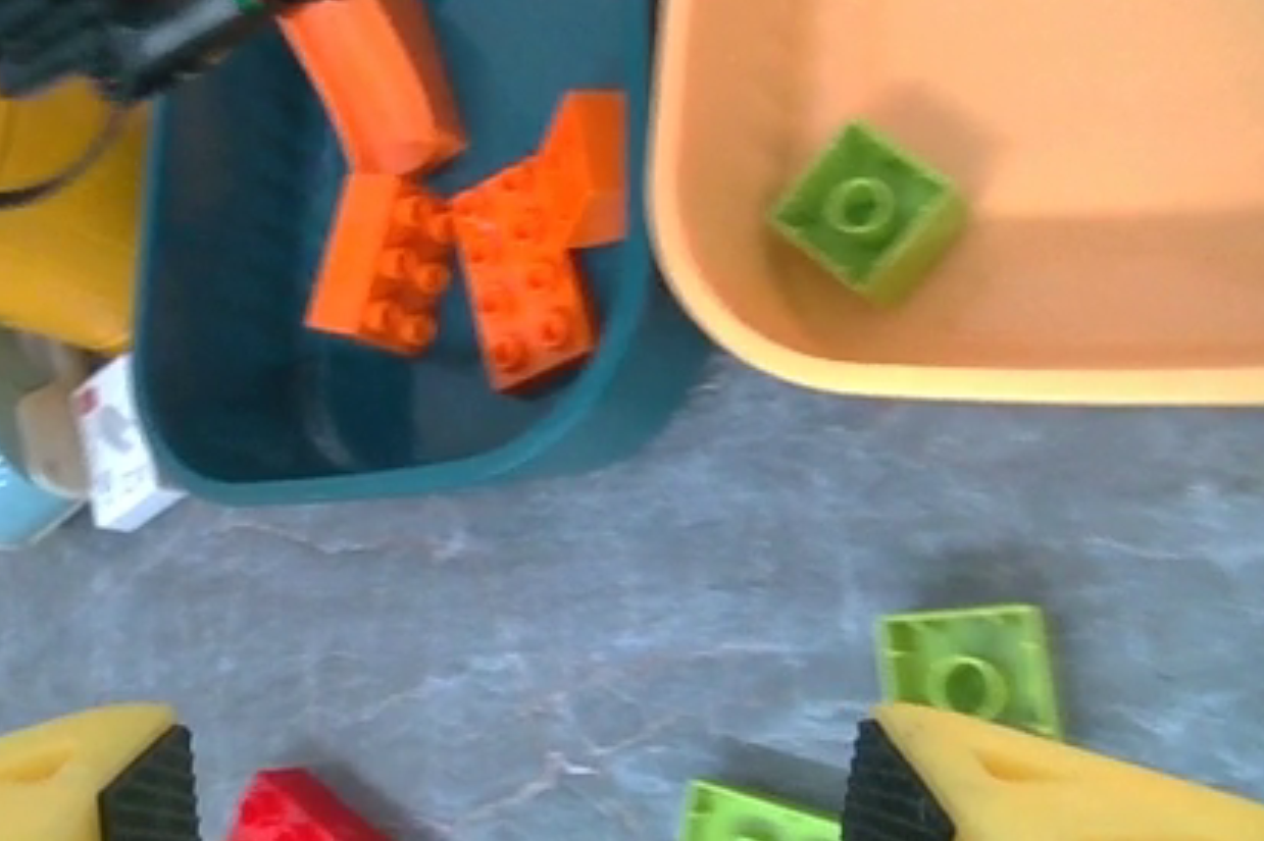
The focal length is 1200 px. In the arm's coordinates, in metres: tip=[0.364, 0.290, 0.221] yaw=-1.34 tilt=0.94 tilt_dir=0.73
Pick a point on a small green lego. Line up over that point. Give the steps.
Small green lego: pixel (873, 215)
Where the gripper would land: (1036, 735)
Gap right in the picture: about -0.018 m
Gap up in the picture: about 0.116 m
Picture right, in the arm's axes = (cos(yaw), sin(yaw)) = (cos(-1.34), sin(-1.34)) = (0.229, -0.973)
Picture up, in the arm's axes = (-sin(yaw), cos(yaw)) = (0.973, 0.229)
Move = gap right * picture right + gap up * picture up = -0.018 * (0.229, -0.973) + 0.116 * (0.973, 0.229) = (0.109, 0.044) m
Target = tip + move = (0.364, 0.290) + (0.109, 0.044) = (0.473, 0.334) m
Length of the move = sqrt(0.109^2 + 0.044^2) = 0.118 m
Already lined up (within 0.02 m)? 0.118 >= 0.02, so no
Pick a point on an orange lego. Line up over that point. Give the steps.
Orange lego: pixel (384, 276)
Where the gripper would land: (1036, 735)
Gap right in the picture: about -0.155 m
Gap up in the picture: about 0.125 m
Picture right, in the arm's axes = (cos(yaw), sin(yaw)) = (cos(-1.34), sin(-1.34)) = (0.229, -0.973)
Picture up, in the arm's axes = (-sin(yaw), cos(yaw)) = (0.973, 0.229)
Move = gap right * picture right + gap up * picture up = -0.155 * (0.229, -0.973) + 0.125 * (0.973, 0.229) = (0.086, 0.179) m
Target = tip + move = (0.364, 0.290) + (0.086, 0.179) = (0.450, 0.469) m
Length of the move = sqrt(0.086^2 + 0.179^2) = 0.199 m
Already lined up (within 0.02 m)? 0.199 >= 0.02, so no
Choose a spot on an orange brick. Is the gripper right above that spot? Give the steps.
Orange brick: pixel (524, 282)
Where the gripper would land: (1036, 735)
Gap right in the picture: about -0.118 m
Gap up in the picture: about 0.120 m
Picture right, in the arm's axes = (cos(yaw), sin(yaw)) = (cos(-1.34), sin(-1.34)) = (0.229, -0.973)
Picture up, in the arm's axes = (-sin(yaw), cos(yaw)) = (0.973, 0.229)
Move = gap right * picture right + gap up * picture up = -0.118 * (0.229, -0.973) + 0.120 * (0.973, 0.229) = (0.090, 0.142) m
Target = tip + move = (0.364, 0.290) + (0.090, 0.142) = (0.454, 0.432) m
Length of the move = sqrt(0.090^2 + 0.142^2) = 0.168 m
Lined up (within 0.02 m)? 0.168 >= 0.02, so no
